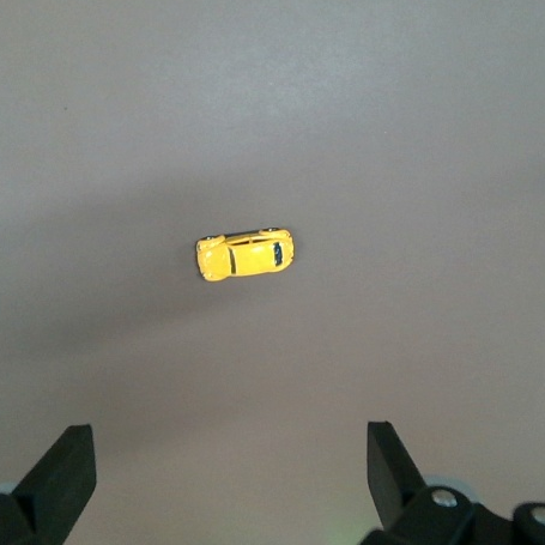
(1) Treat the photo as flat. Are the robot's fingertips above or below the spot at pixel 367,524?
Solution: above
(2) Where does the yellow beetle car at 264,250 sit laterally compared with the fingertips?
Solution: right by 15 mm
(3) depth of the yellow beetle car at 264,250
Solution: approximately 504 mm
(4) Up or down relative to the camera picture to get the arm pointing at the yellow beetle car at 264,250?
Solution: up
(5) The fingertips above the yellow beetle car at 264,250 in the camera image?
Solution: no
